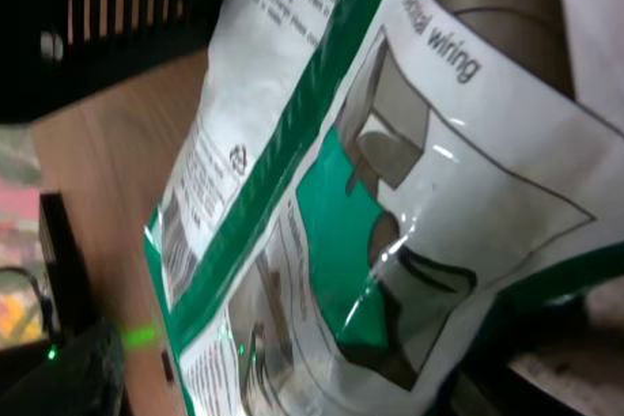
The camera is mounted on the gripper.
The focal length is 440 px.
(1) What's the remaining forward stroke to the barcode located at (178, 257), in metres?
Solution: It's 0.071 m.
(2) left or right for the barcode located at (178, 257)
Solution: Left, as far as I can tell.
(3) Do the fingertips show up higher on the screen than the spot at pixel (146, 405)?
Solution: Yes.
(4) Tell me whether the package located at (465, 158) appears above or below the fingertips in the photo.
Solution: The package located at (465, 158) appears above the fingertips in the photo.
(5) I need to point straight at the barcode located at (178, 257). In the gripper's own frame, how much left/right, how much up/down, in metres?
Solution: To line the gripper up with the barcode located at (178, 257) in its own frame, it should move 0.029 m left and 0.023 m down.
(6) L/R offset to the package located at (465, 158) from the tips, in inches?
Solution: 1.1 in right to line up with the package located at (465, 158).
